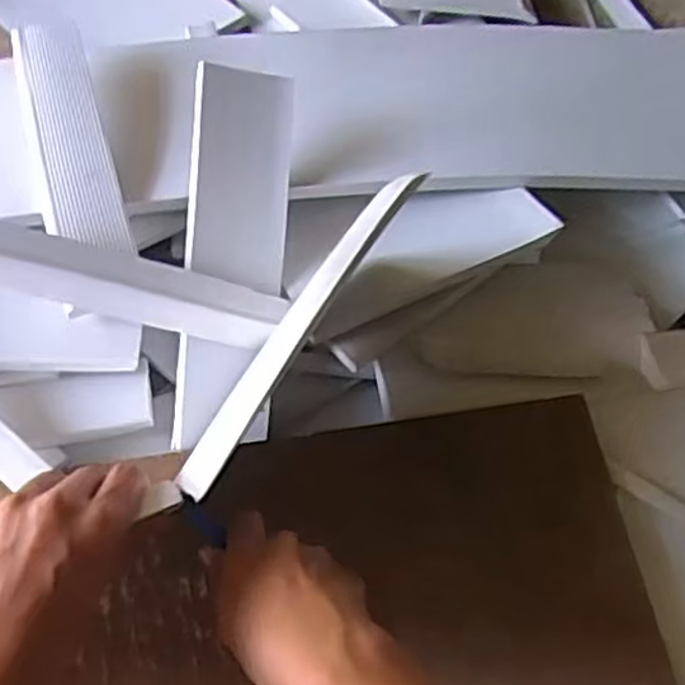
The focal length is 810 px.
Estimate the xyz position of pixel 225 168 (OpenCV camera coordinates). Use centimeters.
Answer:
(-8.7, -12.9, 60.4)

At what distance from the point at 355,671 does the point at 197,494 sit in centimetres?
11.1

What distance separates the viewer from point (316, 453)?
55.8cm

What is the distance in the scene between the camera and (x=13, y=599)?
32.3cm

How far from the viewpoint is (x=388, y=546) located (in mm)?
528

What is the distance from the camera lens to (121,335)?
57.1 centimetres

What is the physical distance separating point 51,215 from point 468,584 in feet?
1.265

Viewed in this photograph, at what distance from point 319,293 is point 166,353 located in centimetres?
19.3

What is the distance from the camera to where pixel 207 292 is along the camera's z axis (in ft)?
1.875

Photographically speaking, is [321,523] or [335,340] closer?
[321,523]

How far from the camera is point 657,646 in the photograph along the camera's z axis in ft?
1.622

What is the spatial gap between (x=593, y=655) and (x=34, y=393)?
0.402 meters

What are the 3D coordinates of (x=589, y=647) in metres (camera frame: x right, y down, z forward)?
(0.149, 0.184, 0.489)

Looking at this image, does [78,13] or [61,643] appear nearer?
[61,643]

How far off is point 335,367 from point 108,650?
247 mm

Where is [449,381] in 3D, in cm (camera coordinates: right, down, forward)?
(7.6, 2.8, 58.2)

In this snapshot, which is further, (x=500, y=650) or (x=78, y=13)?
(x=78, y=13)

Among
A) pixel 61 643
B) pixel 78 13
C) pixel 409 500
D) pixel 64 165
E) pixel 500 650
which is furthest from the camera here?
pixel 78 13

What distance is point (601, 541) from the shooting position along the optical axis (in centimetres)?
51.9

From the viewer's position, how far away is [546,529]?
520 millimetres

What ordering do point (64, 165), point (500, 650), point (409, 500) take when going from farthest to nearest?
point (64, 165) > point (409, 500) > point (500, 650)

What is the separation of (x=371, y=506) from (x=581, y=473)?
0.462 feet

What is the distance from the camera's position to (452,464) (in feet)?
1.790
